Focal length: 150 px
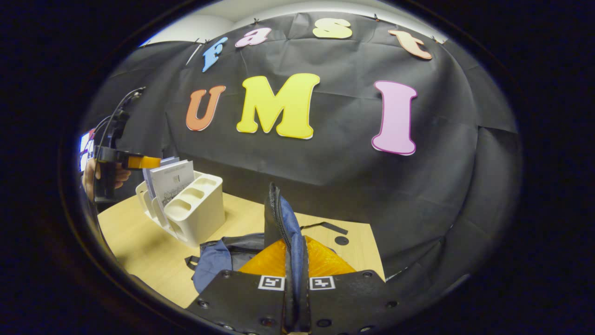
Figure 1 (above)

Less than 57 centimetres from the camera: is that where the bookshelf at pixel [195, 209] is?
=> Yes.
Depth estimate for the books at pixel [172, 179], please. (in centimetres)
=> 37.5 centimetres.
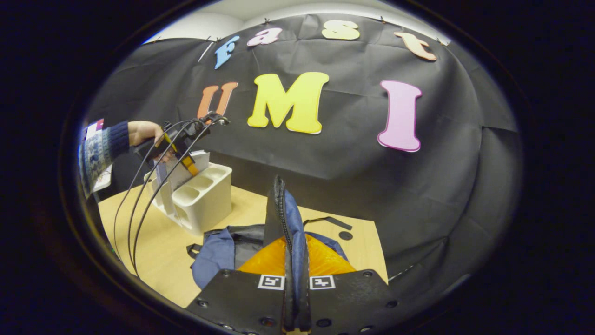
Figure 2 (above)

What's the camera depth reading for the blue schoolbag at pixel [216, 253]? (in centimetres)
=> 32.2 centimetres.
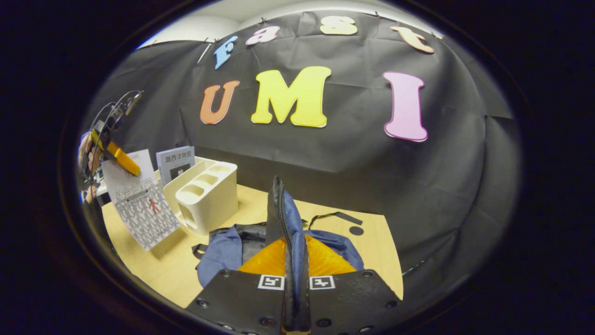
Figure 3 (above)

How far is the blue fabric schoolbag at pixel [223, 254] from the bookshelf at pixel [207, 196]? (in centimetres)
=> 18.0 centimetres.
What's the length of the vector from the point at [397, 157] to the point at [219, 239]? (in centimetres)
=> 63.8 centimetres.
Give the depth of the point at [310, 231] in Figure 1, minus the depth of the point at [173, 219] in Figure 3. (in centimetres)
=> 23.8 centimetres.
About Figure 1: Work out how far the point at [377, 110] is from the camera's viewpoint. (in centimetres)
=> 41.3 centimetres.
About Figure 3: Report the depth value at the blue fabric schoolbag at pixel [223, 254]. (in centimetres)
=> 30.8 centimetres.
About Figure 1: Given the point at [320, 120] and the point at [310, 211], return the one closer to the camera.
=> The point at [320, 120].
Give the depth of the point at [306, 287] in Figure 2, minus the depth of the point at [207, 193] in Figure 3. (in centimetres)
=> -30.0 centimetres.
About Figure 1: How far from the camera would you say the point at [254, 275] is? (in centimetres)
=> 6.9 centimetres.
